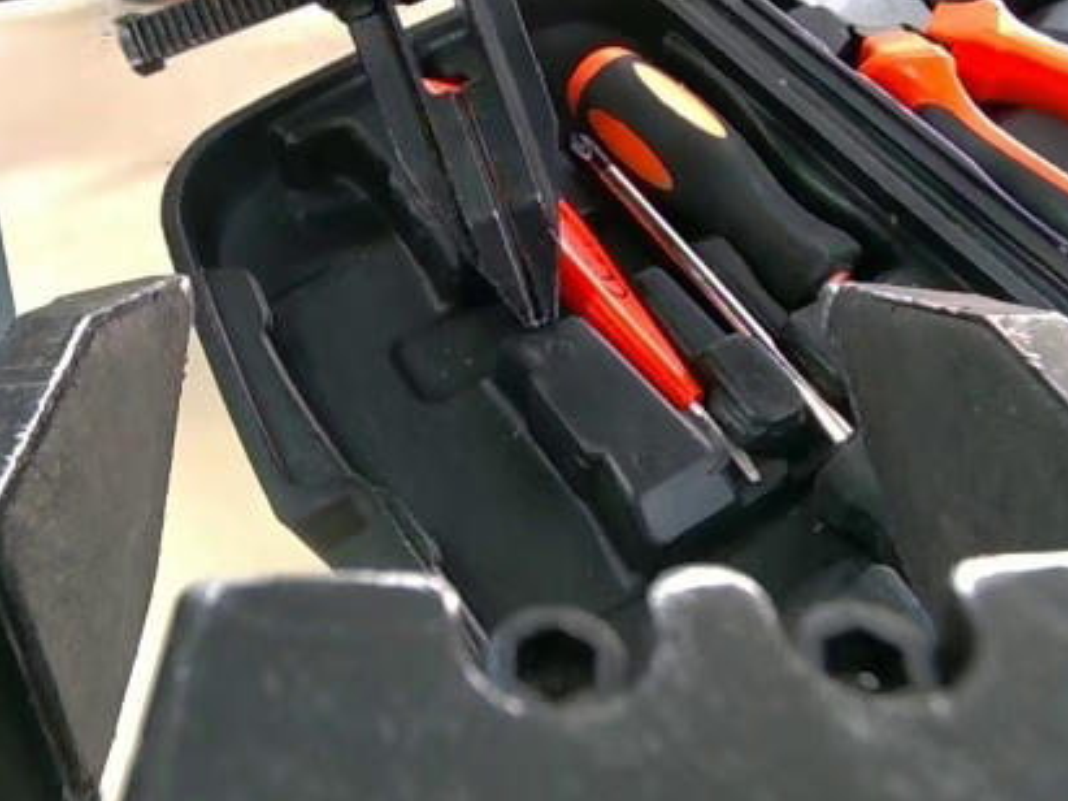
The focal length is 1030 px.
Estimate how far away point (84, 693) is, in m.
0.069
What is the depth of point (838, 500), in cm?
18.2
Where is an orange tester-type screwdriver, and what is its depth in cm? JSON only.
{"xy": [596, 292], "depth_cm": 21.7}
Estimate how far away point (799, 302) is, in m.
0.213
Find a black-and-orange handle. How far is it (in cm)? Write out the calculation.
Position in the image: (671, 141)
Opposite edges: (672, 212), (740, 138)
Apparent size = sqrt((740 - 672)**2 + (212 - 138)**2) = 100 px
True size ~ 2.2 cm
Distance from the camera = focal length * true size / apparent size = 1030 * 2.2 / 100 = 22.7 cm
